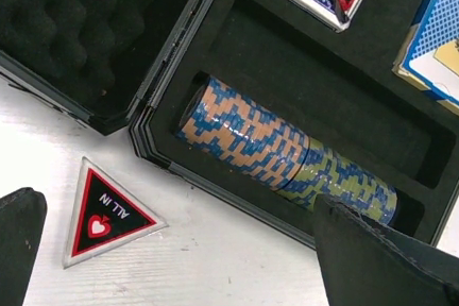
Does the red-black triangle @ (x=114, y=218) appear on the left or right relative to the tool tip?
left
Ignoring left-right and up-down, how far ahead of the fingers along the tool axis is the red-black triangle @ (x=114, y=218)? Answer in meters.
about 0.072 m
